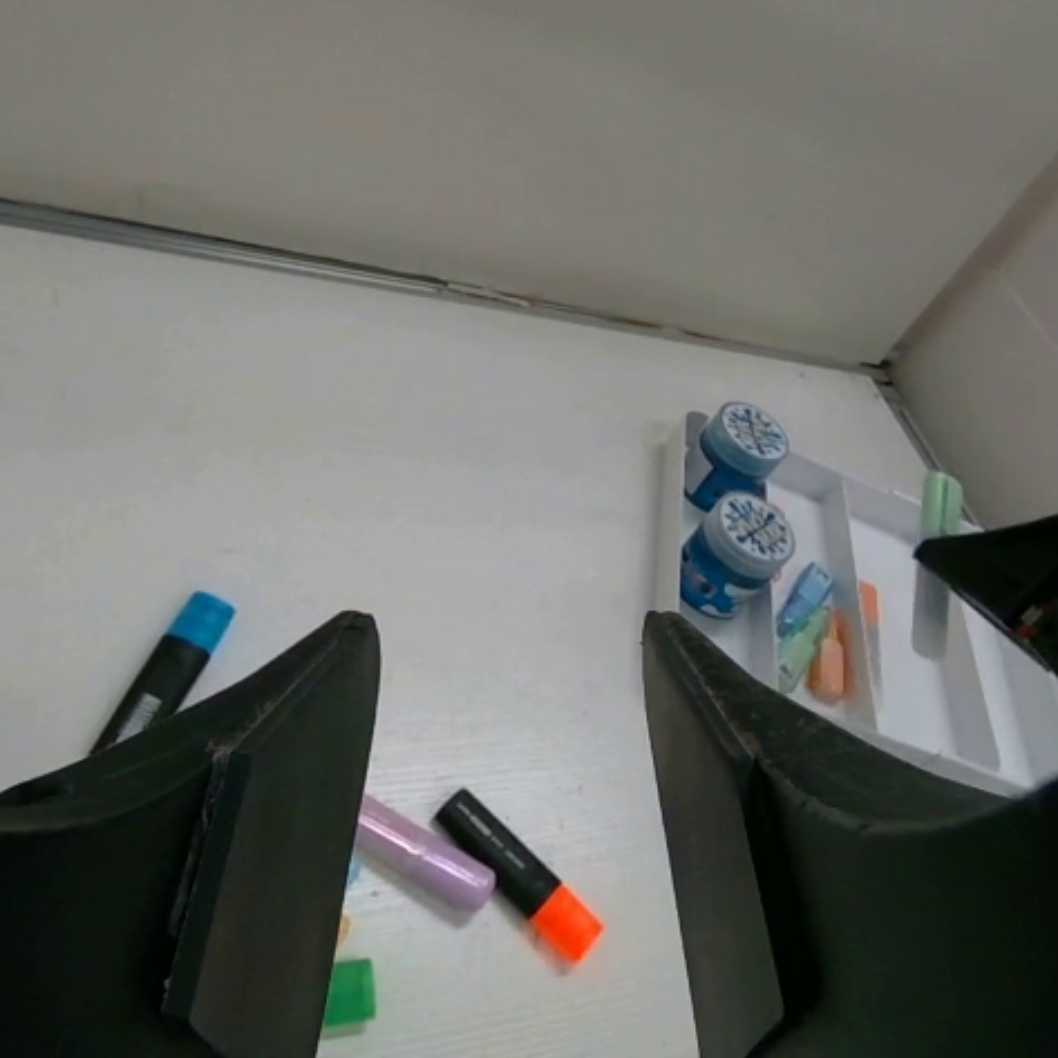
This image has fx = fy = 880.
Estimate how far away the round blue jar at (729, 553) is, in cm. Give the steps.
Physical size ≈ 6.1 cm
Endpoints: (701, 526), (763, 587)
Apparent size = √((763 − 701)² + (587 − 526)²) = 87 px
Distance = focal length × physical size ÷ apparent size = 880 × 6.1 ÷ 87 = 61.7 cm
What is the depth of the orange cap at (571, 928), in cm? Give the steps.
Physical size ≈ 3.1 cm
Endpoints: (545, 901), (589, 946)
Apparent size = √((589 − 545)² + (946 − 901)²) = 63 px
Distance = focal length × physical size ÷ apparent size = 880 × 3.1 ÷ 63 = 43.3 cm
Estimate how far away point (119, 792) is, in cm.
7.3
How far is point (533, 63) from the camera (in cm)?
64.1
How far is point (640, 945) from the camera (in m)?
0.466
